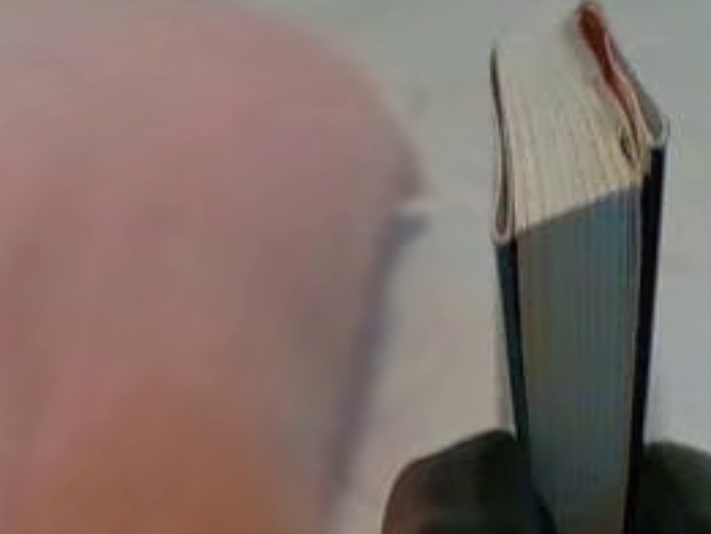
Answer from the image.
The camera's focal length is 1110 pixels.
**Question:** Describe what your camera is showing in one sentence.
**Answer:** A book with dark covers stands upright between dark gripper fingers at the lower right, while a large, blurry pinkish shape fills the left side in front of a pale background.

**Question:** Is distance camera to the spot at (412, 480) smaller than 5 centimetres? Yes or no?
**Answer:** No.

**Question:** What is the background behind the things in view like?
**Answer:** A plain, pale grey surface

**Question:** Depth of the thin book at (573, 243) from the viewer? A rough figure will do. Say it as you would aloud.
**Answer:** Eight centimetres.

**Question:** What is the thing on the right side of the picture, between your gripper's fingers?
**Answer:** It looks like a book with dark covers, seen from the edge of its pages.

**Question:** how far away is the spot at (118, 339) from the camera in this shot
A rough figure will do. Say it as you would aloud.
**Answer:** Twenty-eight centimetres.

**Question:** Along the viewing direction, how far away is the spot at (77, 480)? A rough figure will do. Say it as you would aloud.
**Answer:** Twenty-five centimetres.

